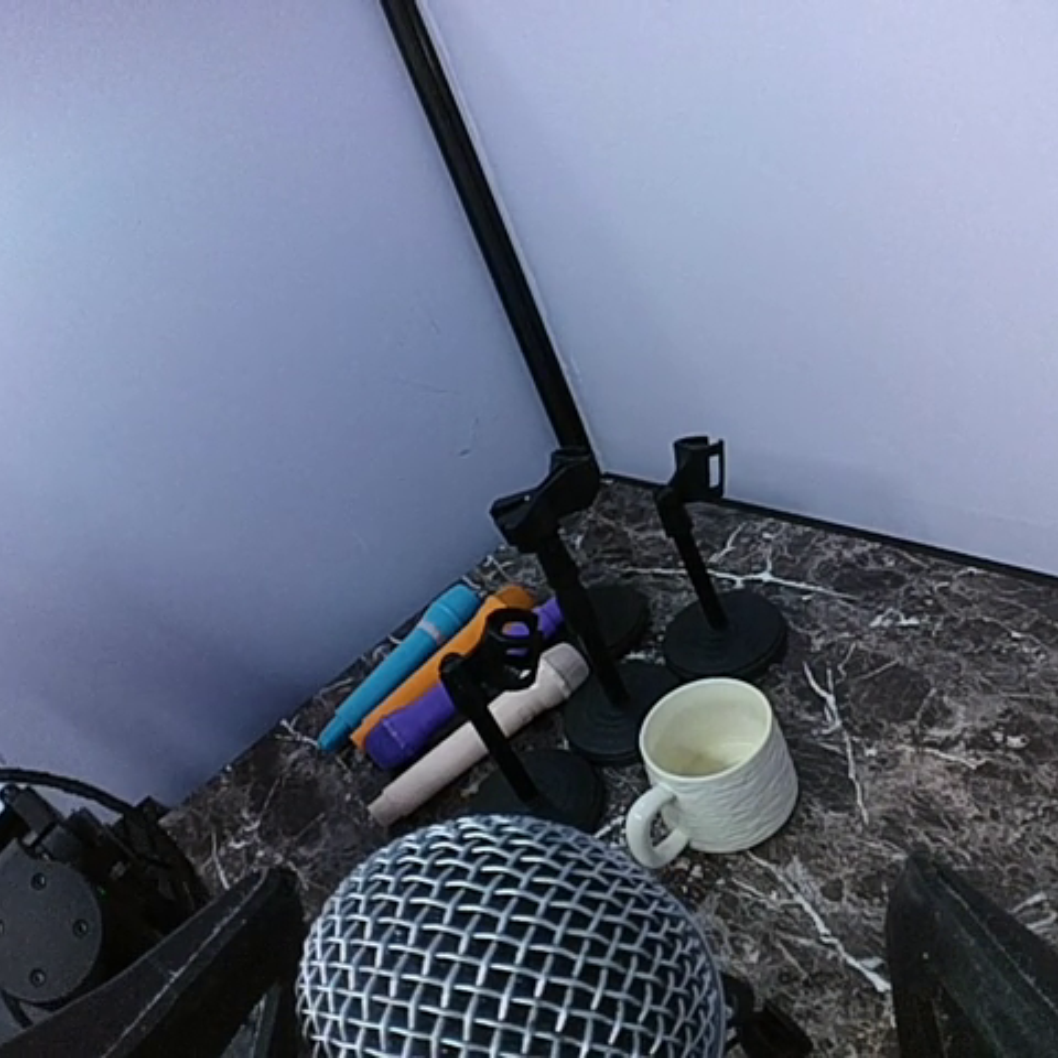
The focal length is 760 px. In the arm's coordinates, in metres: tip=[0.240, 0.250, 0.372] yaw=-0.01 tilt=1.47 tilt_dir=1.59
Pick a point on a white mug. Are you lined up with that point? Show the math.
White mug: pixel (746, 776)
Where the gripper would land if it went straight down: (599, 913)
Offset right in the picture ≈ 0.005 m
Offset up in the picture ≈ 0.251 m
Picture right, in the arm's axes = (cos(yaw), sin(yaw)) = (cos(-0.01), sin(-0.01)) = (1.000, -0.010)
Picture up, in the arm's axes = (-sin(yaw), cos(yaw)) = (0.010, 1.000)
Move = offset right × picture right + offset up × picture up = 0.005 × (1.000, -0.010) + 0.251 × (0.010, 1.000) = (0.008, 0.251) m
Target = tip + move = (0.240, 0.250) + (0.008, 0.251) = (0.248, 0.501) m
Distance to move = √(0.008² + 0.251²) = 0.251 m
Lined up (within 0.02 m)? 0.251 ≥ 0.02, so no
